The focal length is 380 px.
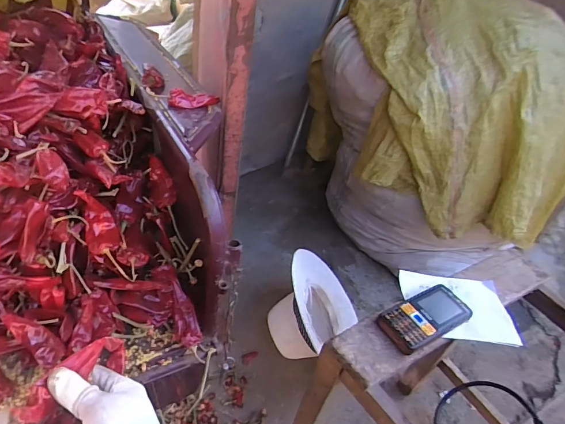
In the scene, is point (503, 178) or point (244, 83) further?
point (503, 178)

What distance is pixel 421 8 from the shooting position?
87.4cm

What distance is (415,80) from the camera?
2.662 ft

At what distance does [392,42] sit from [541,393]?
0.859 metres

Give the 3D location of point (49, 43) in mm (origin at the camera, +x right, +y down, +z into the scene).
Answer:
(-351, -252, 543)

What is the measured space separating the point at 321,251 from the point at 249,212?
1.127ft

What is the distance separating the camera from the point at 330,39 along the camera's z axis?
0.980 metres

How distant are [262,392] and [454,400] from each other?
43.6 cm

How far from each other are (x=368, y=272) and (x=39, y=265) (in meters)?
0.913

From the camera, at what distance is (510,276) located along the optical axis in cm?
60.9

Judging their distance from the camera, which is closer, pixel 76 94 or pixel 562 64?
pixel 76 94

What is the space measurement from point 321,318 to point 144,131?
25.51 inches

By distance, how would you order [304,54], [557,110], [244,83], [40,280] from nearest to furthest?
[40,280] → [244,83] → [557,110] → [304,54]

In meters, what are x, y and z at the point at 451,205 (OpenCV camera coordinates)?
(0.375, -0.013, 0.902)

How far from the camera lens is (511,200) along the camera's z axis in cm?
87.1

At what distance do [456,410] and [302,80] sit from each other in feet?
3.556

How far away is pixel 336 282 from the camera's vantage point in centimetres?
102.9

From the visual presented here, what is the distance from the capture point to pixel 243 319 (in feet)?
3.286

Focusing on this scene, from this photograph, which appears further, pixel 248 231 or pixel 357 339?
pixel 248 231

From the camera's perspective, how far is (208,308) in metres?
0.456

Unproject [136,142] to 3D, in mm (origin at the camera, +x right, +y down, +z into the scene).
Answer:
(-232, -110, 581)

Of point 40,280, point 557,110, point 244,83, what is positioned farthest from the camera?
point 557,110

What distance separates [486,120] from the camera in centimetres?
83.6
